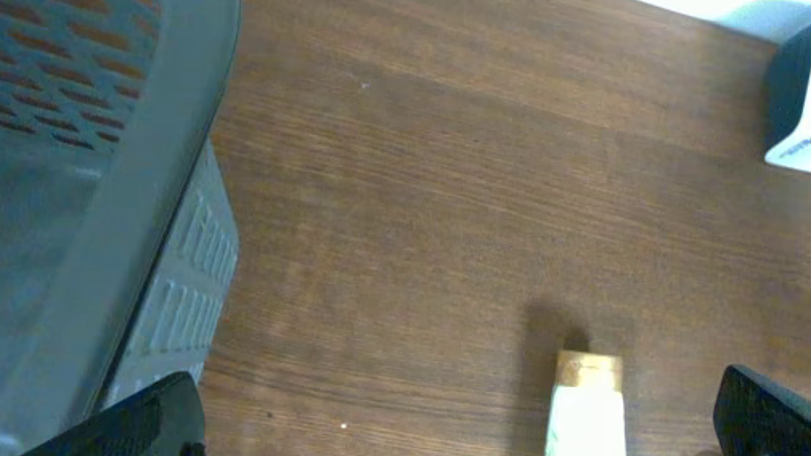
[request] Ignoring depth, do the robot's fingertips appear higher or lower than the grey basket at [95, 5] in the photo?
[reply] lower
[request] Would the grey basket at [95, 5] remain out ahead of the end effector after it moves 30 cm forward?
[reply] no
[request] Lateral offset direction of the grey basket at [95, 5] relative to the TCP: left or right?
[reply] left
